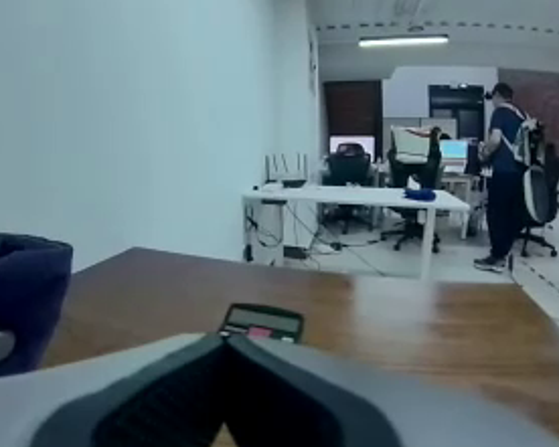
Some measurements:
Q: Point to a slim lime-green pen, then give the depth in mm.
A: Slim lime-green pen not visible.
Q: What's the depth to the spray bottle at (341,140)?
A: Can't see any spray bottle.
